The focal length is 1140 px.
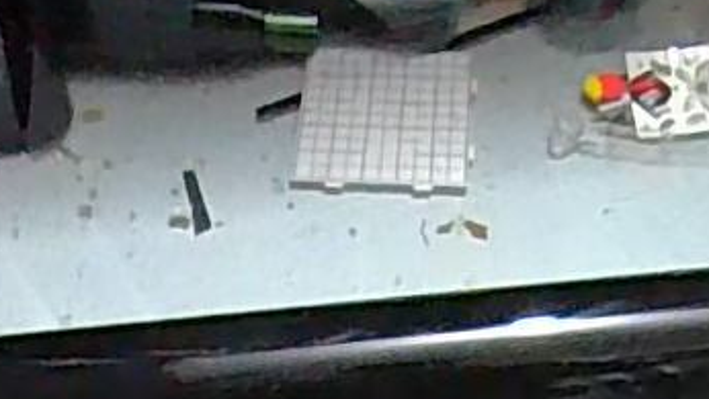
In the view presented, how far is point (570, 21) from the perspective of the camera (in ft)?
3.378

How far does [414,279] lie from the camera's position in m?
0.907

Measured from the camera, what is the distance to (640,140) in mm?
960

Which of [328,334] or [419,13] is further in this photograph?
[419,13]

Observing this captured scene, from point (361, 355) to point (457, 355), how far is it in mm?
77

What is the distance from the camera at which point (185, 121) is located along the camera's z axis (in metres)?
0.998

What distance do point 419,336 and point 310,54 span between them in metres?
0.282

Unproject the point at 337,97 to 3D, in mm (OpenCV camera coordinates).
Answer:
(-15, -88, 992)

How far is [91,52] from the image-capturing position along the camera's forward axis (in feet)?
3.254

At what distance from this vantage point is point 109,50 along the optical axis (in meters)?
0.992

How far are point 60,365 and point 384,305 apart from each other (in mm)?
257

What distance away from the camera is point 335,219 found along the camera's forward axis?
936 mm

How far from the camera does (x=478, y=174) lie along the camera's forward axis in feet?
3.127

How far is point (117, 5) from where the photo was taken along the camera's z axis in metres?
0.977

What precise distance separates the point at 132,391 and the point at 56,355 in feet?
0.217

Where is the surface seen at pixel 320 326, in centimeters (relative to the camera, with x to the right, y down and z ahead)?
(-2.7, 10.1, 90.3)

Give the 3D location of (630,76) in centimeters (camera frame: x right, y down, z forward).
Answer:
(23.6, -10.5, 98.2)

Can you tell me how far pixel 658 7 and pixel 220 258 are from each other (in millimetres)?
463

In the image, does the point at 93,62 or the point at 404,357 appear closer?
the point at 404,357

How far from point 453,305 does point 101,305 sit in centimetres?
28.0
